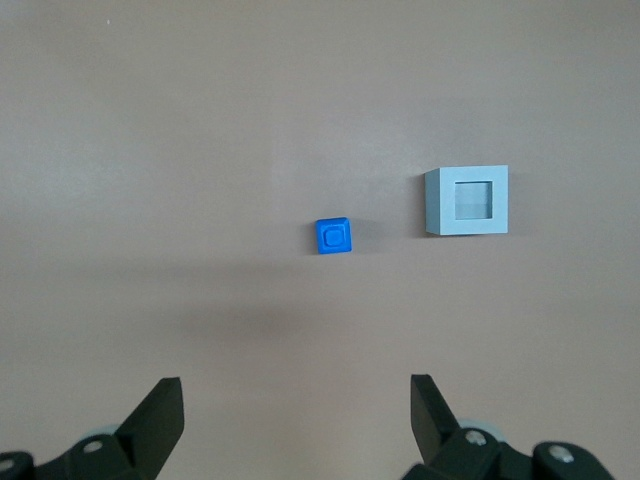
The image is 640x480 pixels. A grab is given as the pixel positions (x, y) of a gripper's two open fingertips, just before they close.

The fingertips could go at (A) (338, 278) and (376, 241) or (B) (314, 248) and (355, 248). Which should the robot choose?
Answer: B

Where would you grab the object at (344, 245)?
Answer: [[310, 238], [357, 233]]

